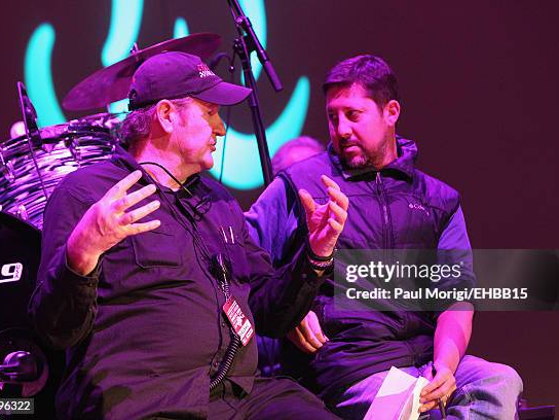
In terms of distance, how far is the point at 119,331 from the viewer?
170 inches

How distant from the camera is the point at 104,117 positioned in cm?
645

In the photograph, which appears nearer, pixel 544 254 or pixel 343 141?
pixel 343 141

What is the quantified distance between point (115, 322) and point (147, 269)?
189 mm

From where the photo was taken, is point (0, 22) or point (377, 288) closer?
point (377, 288)

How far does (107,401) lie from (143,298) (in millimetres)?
396

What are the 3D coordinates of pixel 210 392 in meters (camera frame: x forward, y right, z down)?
(4.53, -0.19, 0.50)

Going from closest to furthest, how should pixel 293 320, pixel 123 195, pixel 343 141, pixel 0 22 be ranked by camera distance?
pixel 123 195 → pixel 293 320 → pixel 343 141 → pixel 0 22

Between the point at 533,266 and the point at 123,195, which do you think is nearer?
the point at 123,195

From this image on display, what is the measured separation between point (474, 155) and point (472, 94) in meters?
0.35

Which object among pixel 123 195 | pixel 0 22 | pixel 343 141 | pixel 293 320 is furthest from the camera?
pixel 0 22

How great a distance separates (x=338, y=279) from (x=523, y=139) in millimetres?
3657

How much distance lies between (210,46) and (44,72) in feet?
4.72

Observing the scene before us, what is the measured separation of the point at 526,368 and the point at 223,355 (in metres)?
4.75

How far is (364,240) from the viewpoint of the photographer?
19.4 ft

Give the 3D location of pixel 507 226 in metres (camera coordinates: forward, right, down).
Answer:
(9.21, 1.27, 0.09)

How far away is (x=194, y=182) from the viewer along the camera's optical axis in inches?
207

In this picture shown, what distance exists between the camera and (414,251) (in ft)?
19.8

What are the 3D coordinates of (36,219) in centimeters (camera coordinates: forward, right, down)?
(592, -87, 3)

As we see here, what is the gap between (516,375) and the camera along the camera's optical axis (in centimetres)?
542

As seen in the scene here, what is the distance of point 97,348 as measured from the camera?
4.30 meters

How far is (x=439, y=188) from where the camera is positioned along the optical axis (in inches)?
249

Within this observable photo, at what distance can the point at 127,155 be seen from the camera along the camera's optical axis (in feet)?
16.3
